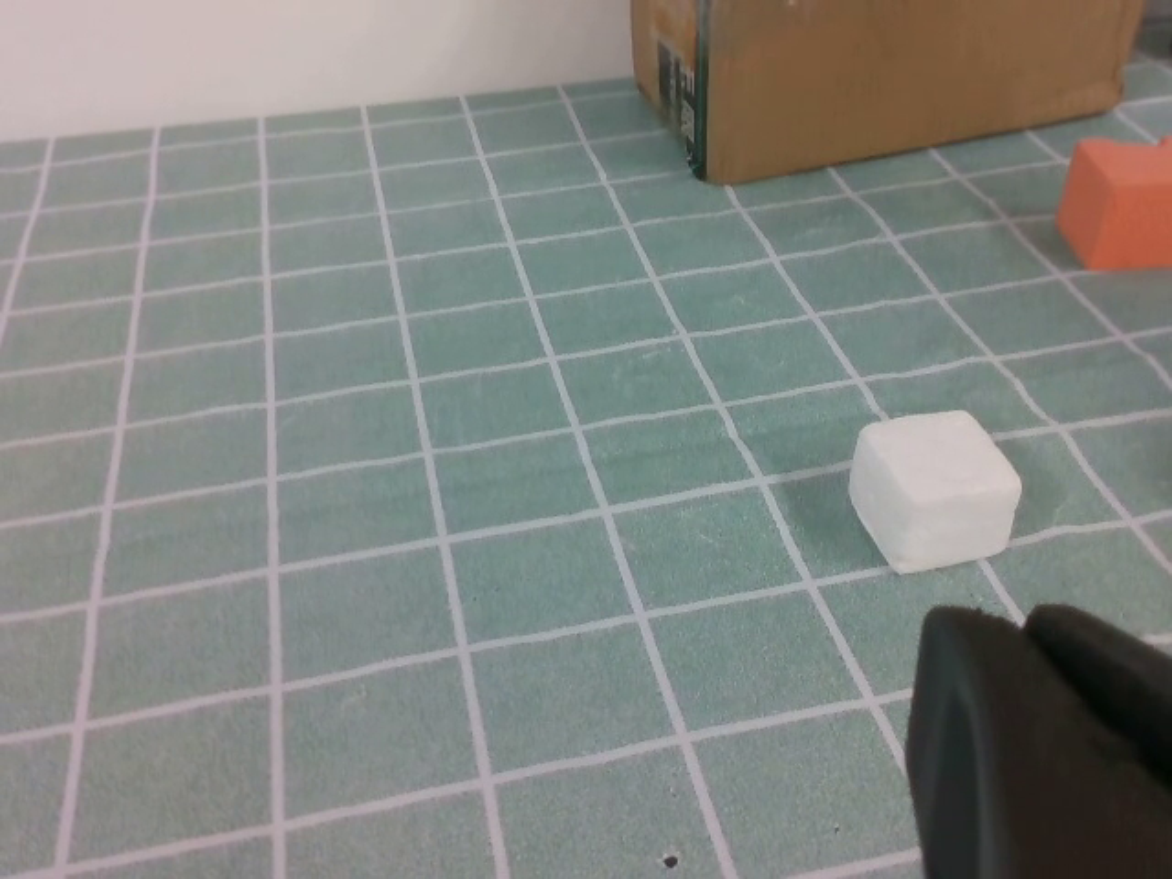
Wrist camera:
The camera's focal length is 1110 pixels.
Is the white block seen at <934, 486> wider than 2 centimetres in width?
Yes
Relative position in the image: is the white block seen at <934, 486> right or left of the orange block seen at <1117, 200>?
Left
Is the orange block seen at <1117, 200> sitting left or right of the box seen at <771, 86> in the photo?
Right
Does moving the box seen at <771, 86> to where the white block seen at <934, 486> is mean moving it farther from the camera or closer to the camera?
Closer
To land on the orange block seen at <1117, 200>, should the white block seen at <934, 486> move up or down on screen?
Up
